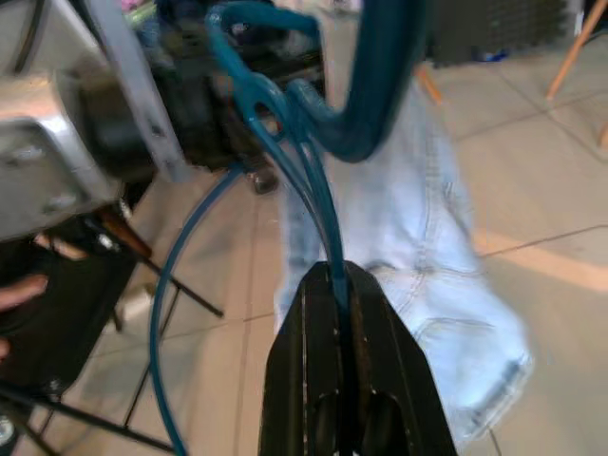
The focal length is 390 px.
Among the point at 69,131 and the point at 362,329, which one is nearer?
the point at 362,329

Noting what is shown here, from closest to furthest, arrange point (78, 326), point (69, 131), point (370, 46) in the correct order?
point (370, 46), point (69, 131), point (78, 326)

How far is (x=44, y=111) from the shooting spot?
14.5cm

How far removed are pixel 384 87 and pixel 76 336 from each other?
98.0cm

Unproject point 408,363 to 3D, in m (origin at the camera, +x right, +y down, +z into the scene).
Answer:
(0.019, 0.025, 0.069)

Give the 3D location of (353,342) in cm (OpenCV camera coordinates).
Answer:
(0.9, 2.2, 7.2)

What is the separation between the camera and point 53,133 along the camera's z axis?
147 mm

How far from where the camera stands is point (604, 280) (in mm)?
856

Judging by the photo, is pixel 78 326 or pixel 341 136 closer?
pixel 341 136

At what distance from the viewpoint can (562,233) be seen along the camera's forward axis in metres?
0.917

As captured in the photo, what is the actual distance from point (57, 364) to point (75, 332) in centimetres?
6.9

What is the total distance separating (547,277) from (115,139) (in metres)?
0.982

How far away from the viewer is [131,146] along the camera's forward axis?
0.163 metres

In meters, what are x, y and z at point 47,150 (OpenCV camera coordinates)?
(-0.099, -0.029, 0.149)

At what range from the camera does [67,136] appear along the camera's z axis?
0.490ft

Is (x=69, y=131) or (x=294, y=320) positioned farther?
(x=69, y=131)

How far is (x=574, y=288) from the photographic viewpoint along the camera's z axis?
0.860 meters

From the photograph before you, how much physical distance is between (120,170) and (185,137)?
34 millimetres

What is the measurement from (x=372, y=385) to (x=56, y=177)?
6.00 inches

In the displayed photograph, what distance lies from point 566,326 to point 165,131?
953 mm

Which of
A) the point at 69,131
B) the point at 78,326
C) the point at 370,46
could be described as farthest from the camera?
the point at 78,326

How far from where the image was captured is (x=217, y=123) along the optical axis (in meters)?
0.165

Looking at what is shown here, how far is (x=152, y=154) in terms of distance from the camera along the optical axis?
0.548 feet
